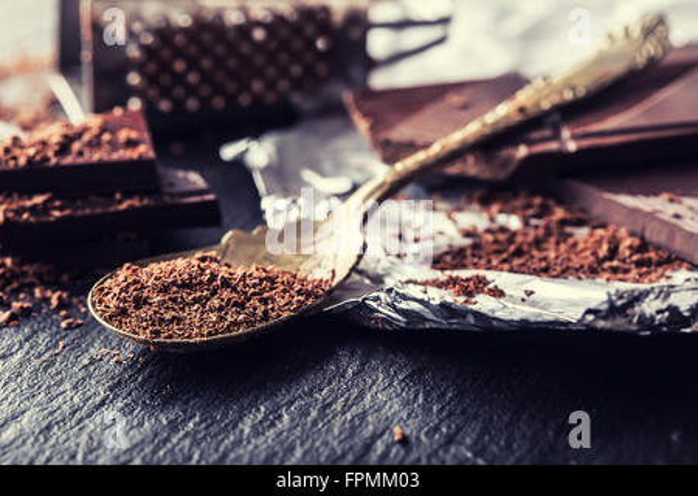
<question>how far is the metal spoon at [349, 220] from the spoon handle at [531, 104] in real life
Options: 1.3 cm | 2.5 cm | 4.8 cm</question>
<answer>4.8 cm</answer>
